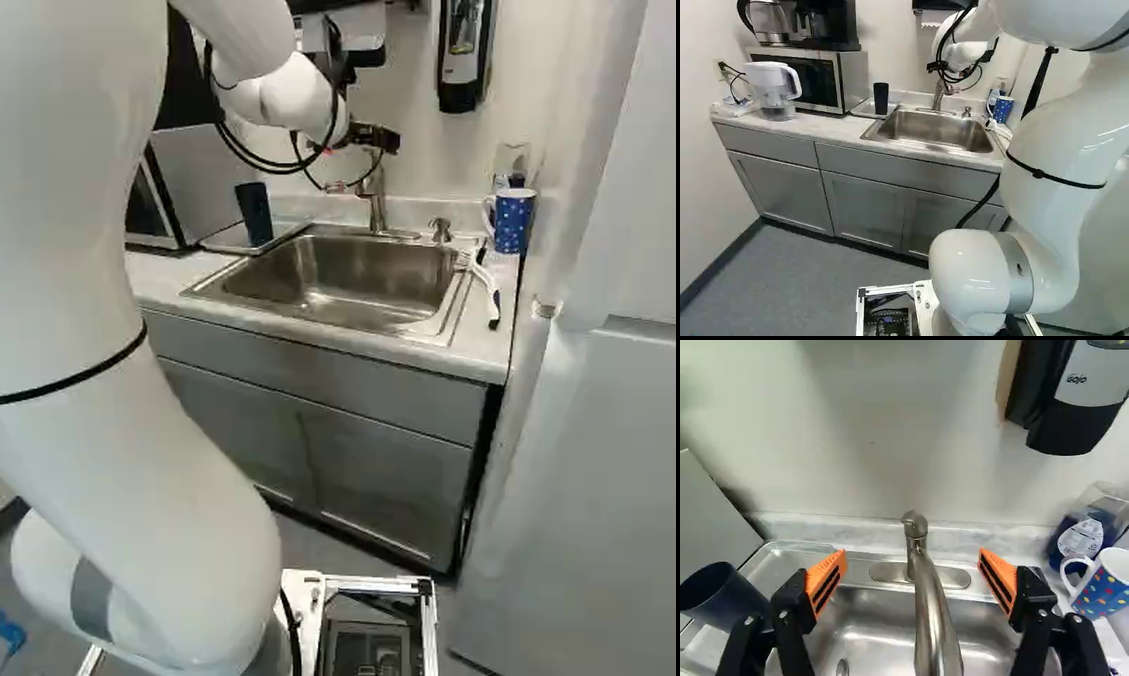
**i need the depth for the dark cup near column 723, row 597**
25 cm

**In this picture, how far from the camera is the soap dispenser near column 1073, row 406?**
19 cm

**Tell which is farther away: pixel column 891, row 420 or the metal tray near column 785, row 555.**
The metal tray near column 785, row 555

**Tell me the distance between the camera and pixel column 806, row 667.**
8 cm

**Say the depth of pixel column 1024, row 399.**
24 cm

**Between pixel column 1085, row 450 and pixel column 806, row 581, which is nearer the lens?**
Pixel column 806, row 581

